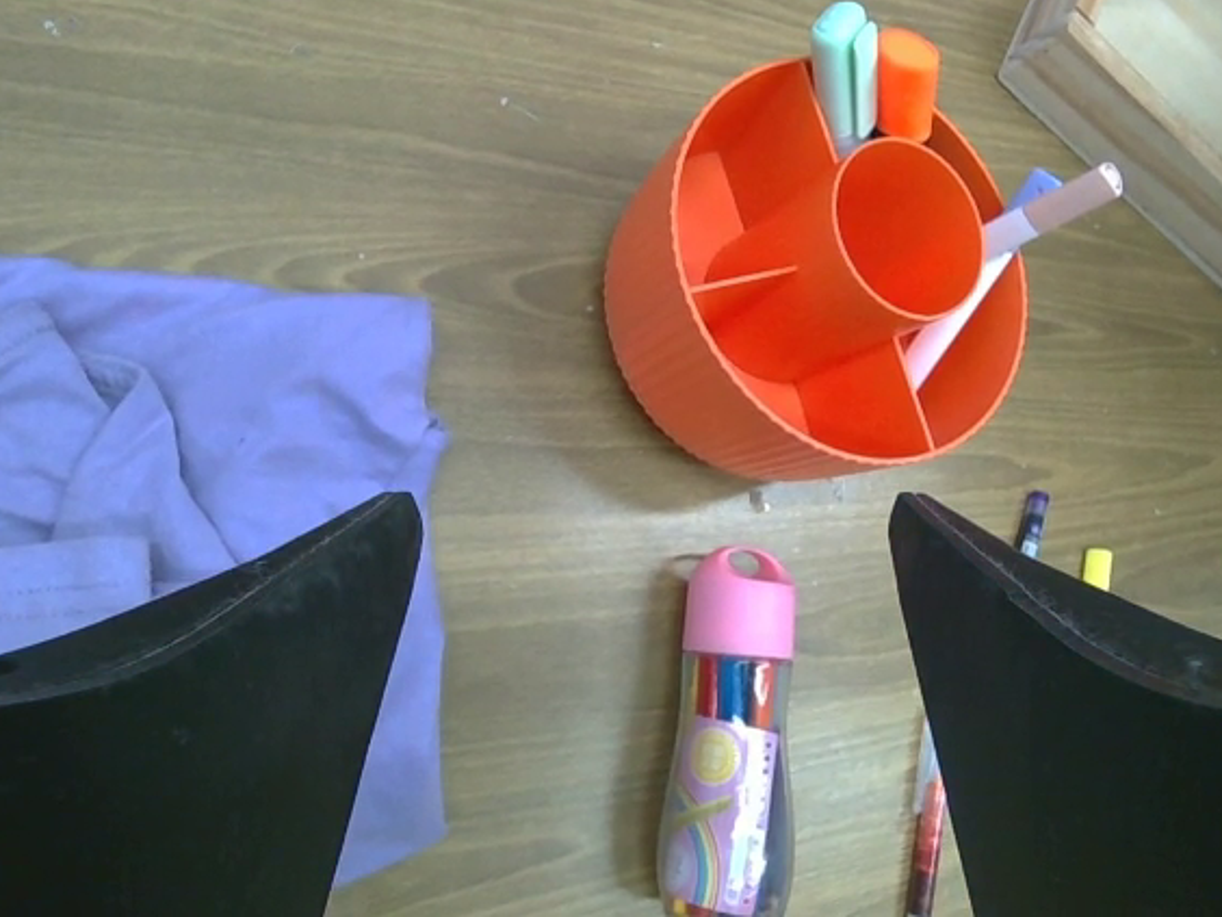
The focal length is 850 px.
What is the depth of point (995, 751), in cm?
10.2
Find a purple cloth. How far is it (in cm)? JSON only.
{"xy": [185, 423], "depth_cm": 26.6}
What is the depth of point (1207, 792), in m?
0.060
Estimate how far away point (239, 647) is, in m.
0.092
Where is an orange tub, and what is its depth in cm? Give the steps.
Location: (765, 298)
Edge pixels: (626, 213), (1016, 362)
Apparent span = sqrt((1016 - 626)^2 + (362 - 213)^2) = 417 px
True span: about 15.6 cm
Distance from the camera = focal length * true span / apparent span = 850 * 15.6 / 417 = 31.8 cm
